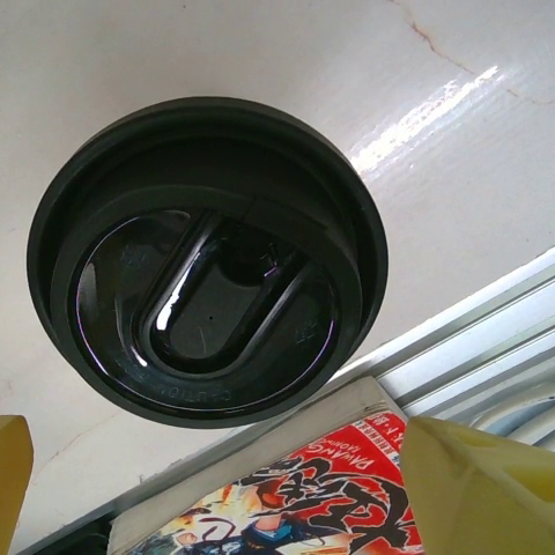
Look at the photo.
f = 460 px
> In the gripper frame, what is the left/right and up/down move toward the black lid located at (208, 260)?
2mm left, 33mm up
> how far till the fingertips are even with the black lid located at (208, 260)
17mm
